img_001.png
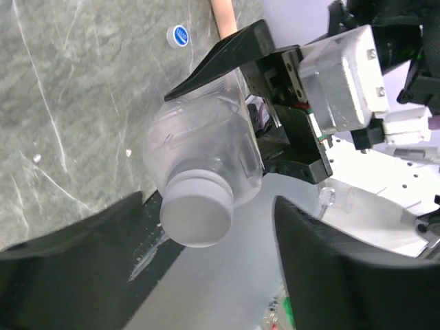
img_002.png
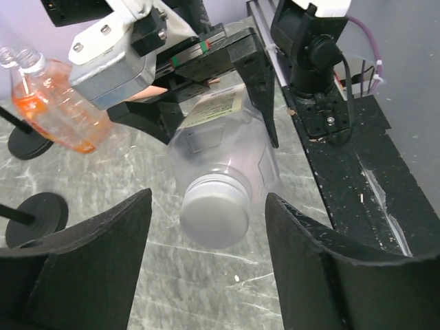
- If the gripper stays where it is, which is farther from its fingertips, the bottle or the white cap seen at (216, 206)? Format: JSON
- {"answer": "bottle"}
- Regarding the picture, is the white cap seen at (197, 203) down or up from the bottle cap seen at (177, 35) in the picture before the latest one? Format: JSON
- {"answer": "down"}
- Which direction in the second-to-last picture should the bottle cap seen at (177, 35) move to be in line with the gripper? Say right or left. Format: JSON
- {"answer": "right"}
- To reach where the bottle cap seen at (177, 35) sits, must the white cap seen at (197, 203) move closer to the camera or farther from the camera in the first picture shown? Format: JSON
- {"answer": "farther"}
